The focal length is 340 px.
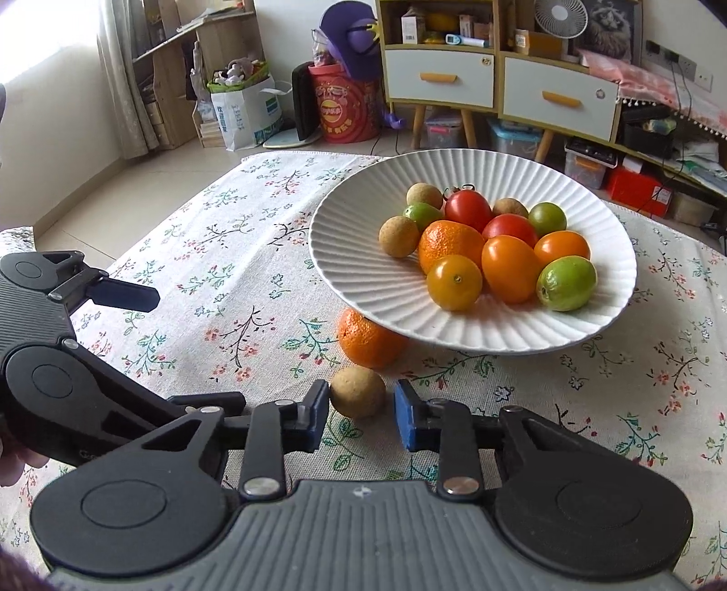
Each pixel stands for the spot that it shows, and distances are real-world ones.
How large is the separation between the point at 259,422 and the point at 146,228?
1291 millimetres

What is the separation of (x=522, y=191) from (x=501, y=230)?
78mm

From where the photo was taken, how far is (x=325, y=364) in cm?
18.8

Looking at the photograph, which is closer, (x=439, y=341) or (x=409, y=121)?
(x=439, y=341)

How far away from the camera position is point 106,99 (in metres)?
1.371

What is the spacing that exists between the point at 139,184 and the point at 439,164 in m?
1.775

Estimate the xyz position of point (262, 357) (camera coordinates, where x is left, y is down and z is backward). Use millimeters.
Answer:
(59, 29, -197)

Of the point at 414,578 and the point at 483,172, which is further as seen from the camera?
the point at 483,172

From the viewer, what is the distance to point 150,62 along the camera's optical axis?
4.409 ft

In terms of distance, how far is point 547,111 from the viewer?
0.780m

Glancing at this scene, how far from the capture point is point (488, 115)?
96.8 centimetres

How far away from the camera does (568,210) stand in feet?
0.685

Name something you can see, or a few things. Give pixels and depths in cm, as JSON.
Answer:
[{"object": "loose mandarin", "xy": [370, 341], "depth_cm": 16.6}, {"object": "white ribbed plate", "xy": [359, 254], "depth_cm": 20.3}, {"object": "tan longan", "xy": [357, 392], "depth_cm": 13.5}]

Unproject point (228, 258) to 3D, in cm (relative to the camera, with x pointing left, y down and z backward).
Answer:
(11.2, -4.3, -26.8)

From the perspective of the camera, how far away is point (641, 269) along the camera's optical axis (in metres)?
0.206

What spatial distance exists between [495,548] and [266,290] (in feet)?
0.721

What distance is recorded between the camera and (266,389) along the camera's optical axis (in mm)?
180

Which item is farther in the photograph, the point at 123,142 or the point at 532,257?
the point at 123,142
